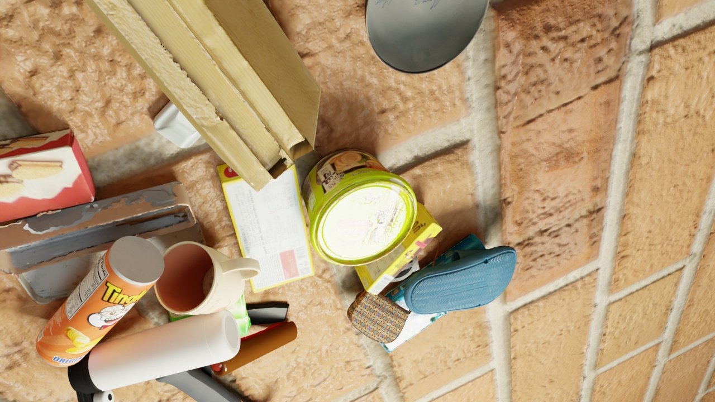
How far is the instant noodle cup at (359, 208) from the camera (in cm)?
68.0
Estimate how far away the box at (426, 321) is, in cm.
89.9
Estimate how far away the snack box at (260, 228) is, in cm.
68.4
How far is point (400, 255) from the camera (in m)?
0.775
